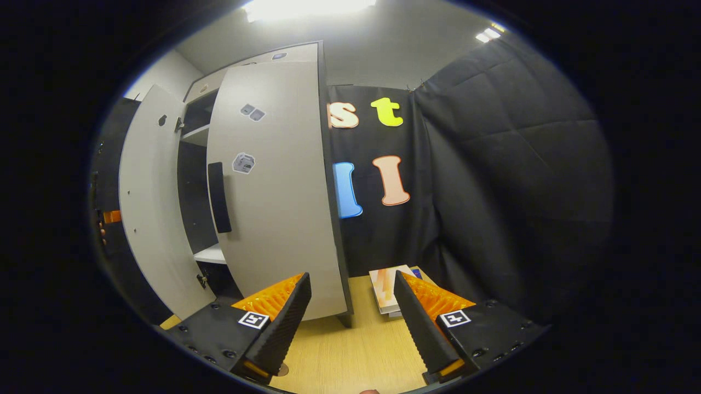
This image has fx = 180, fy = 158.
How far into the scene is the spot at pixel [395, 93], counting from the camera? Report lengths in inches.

39.8

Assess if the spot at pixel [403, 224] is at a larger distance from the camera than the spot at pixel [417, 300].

Yes.

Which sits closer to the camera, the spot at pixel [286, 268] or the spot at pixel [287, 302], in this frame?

spot at pixel [287, 302]

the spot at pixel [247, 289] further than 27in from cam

No.

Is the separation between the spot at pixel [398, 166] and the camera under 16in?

No.

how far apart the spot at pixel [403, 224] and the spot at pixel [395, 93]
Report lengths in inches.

40.7

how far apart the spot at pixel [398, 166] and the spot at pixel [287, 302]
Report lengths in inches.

38.8

